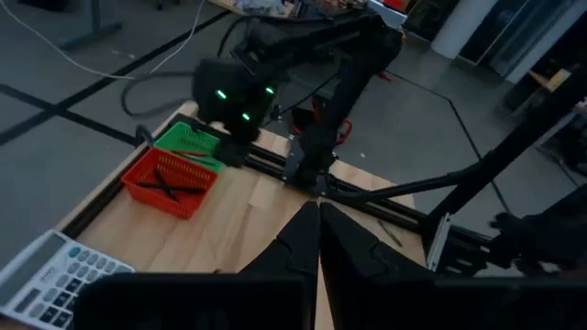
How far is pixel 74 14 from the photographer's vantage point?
2.617m

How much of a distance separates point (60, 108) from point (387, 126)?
2.873 metres

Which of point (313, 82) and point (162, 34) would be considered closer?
point (313, 82)

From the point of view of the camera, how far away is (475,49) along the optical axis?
6138 millimetres

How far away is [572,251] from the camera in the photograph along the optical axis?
0.690 metres

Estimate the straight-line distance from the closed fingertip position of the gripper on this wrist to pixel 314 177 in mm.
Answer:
657

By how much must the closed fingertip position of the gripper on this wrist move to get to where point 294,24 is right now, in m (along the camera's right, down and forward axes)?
(-0.011, -0.236, 0.339)

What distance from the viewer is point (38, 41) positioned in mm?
2188

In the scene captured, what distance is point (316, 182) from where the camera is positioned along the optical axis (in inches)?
30.94

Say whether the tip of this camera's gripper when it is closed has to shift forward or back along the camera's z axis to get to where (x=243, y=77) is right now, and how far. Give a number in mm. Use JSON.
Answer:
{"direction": "forward", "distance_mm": 320}

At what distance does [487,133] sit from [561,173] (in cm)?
119.5

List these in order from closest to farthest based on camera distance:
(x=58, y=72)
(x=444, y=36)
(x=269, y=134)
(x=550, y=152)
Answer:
(x=269, y=134)
(x=58, y=72)
(x=550, y=152)
(x=444, y=36)

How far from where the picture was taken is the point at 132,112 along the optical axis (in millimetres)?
2017

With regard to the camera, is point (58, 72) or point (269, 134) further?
point (58, 72)

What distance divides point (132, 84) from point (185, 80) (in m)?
0.434

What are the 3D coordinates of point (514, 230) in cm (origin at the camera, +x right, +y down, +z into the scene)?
(59.8, 17.2, 80.4)

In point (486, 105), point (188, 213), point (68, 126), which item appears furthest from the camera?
point (486, 105)

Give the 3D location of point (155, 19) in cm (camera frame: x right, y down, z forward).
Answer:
(-149.4, -158.0, 314.1)

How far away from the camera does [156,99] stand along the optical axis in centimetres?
220.2

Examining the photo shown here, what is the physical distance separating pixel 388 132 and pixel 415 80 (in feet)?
7.744

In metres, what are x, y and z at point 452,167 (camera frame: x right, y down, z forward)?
(1.668, -0.004, 3.137)

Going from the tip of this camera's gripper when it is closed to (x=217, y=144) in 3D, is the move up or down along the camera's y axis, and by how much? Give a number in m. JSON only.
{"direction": "up", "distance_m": 0.057}

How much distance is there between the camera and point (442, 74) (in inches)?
225.44

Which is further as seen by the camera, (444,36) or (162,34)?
(444,36)

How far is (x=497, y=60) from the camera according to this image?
19.953ft

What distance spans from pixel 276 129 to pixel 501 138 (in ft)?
12.447

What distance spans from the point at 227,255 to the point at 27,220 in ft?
4.163
